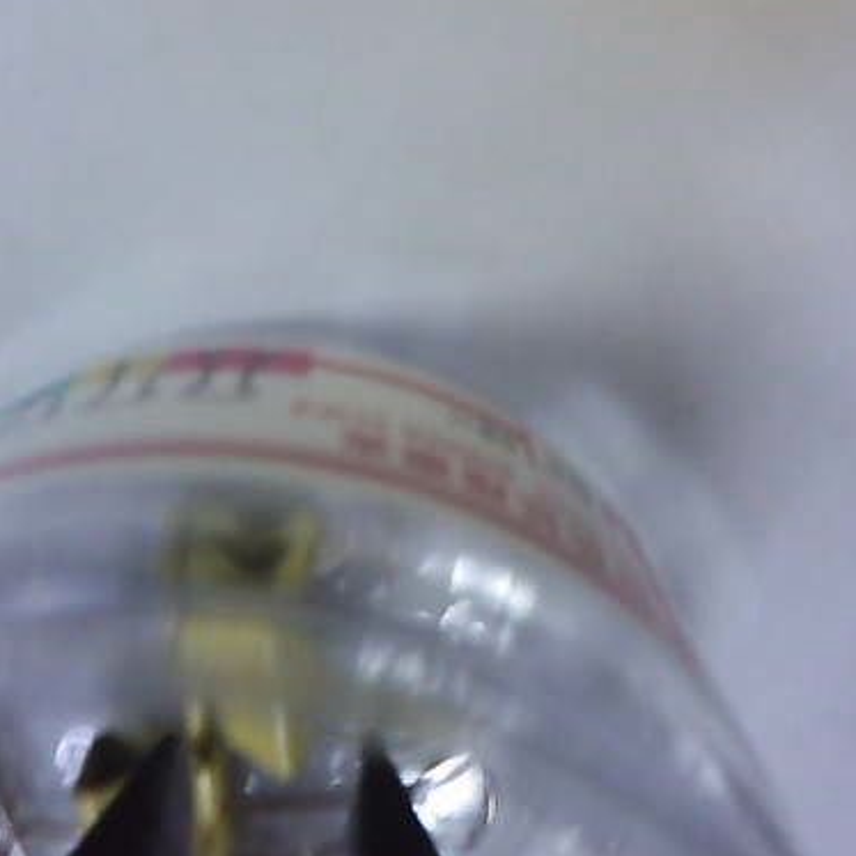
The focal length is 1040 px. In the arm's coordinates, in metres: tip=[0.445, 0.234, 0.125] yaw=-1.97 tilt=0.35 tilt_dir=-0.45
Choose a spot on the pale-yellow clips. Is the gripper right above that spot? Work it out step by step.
Pale-yellow clips: at (230, 680)
Going straight down, the gripper lands at: (296, 631)
Error right in the picture ≈ -0.008 m
Error up in the picture ≈ -0.007 m
Picture right, in the arm's axes = (cos(yaw), sin(yaw)) = (cos(-1.97), sin(-1.97)) = (-0.389, -0.921)
Picture up, in the arm's axes = (-sin(yaw), cos(yaw)) = (0.921, -0.389)
Move = error right * picture right + error up * picture up = -0.008 * (-0.389, -0.921) + (-0.007) * (0.921, -0.389) = (-0.003, 0.010) m
New position = tip + move = (0.445, 0.234) + (-0.003, 0.010) = (0.442, 0.244) m
Length of the move = sqrt((-0.003)^2 + 0.010^2) = 0.010 m
Lined up (within 0.02 m)? 0.010 < 0.02, so yes
